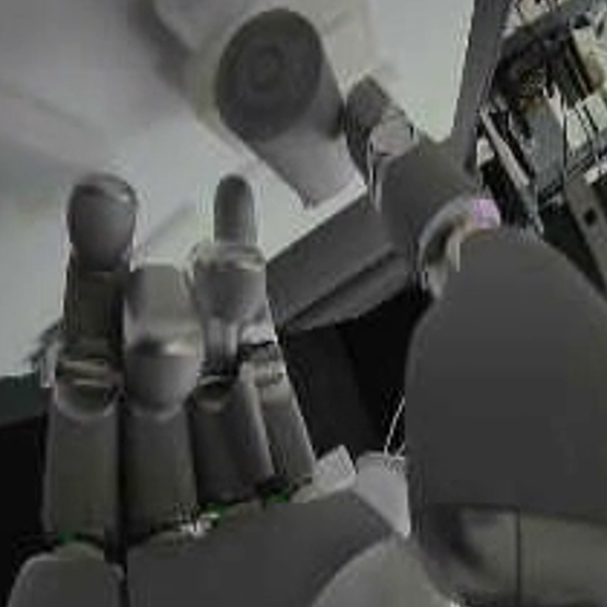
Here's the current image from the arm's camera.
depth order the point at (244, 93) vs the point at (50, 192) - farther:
The point at (50, 192)
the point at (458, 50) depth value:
19.5 cm
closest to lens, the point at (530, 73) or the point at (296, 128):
The point at (296, 128)
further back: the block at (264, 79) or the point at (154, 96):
The point at (154, 96)
